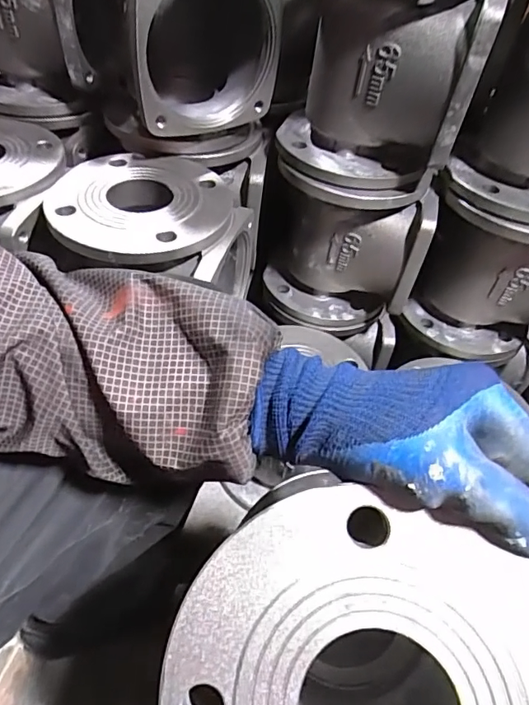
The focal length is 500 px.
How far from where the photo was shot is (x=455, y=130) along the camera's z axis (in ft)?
1.514

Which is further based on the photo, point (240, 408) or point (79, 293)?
point (79, 293)

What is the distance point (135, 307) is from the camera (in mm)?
250

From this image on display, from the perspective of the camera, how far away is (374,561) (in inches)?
8.87

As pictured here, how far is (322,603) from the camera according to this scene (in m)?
0.222

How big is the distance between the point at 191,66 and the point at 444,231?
354mm

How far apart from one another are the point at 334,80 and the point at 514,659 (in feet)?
1.642

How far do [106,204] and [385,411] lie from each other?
368 millimetres

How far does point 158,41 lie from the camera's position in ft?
1.791

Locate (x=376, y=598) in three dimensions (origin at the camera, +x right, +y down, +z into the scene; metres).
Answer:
(0.047, 0.105, 0.221)

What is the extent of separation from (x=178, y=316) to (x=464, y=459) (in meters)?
0.144

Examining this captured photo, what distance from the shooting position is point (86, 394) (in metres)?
0.246

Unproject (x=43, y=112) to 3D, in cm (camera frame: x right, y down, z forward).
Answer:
(-26.1, -28.3, 57.1)

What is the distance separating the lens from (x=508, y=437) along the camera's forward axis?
22.7cm

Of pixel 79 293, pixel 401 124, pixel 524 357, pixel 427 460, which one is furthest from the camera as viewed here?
pixel 524 357

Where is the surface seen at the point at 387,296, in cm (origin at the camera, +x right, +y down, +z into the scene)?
(15.6, -7.1, 64.2)

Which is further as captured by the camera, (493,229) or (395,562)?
(493,229)

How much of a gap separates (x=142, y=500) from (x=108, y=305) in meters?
0.142

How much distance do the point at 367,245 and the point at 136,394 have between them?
0.429 m

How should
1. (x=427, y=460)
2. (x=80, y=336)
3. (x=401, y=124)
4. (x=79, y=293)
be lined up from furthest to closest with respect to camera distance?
(x=401, y=124) > (x=79, y=293) > (x=80, y=336) > (x=427, y=460)

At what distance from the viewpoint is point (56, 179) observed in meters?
0.499

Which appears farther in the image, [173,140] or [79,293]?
[173,140]

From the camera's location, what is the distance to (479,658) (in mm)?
216
